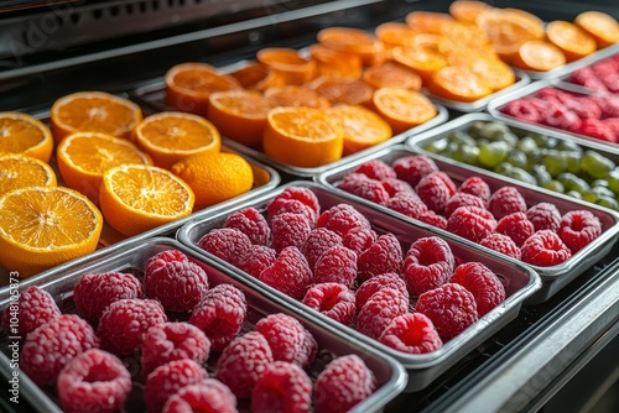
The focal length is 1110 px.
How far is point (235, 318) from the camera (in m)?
0.380
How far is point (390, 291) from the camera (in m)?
0.399
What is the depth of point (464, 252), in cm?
44.8
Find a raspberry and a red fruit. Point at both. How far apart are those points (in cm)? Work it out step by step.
Raspberry: pixel (55, 346), depth ≈ 35.9 cm
Red fruit: pixel (220, 314), depth ≈ 37.9 cm
Difference in the image plane ≈ 5.3 cm
Depth difference = 37.9 - 35.9 = 2.0 cm
Straight-line distance = √(difference in the image plane² + depth difference²) = √(5.3² + 2.0²) = 5.7 cm
